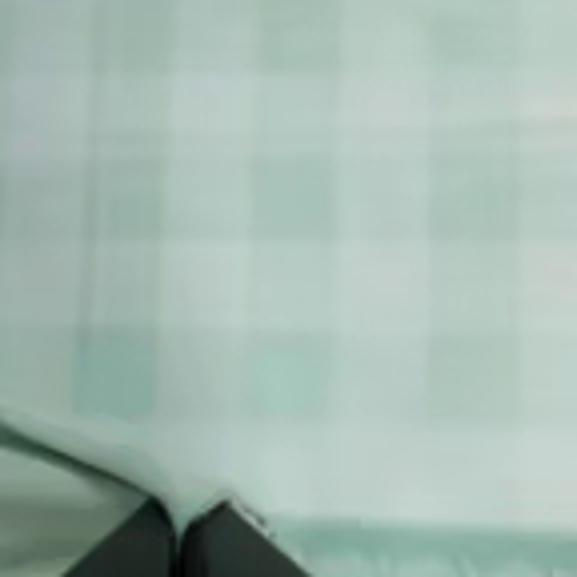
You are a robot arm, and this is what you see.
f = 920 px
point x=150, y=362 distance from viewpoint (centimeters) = 42.5
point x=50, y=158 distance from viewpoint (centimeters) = 44.3
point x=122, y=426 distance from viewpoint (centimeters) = 41.9
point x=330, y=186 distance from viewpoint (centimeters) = 43.5
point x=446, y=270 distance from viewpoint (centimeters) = 42.6
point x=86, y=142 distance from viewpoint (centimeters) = 44.4
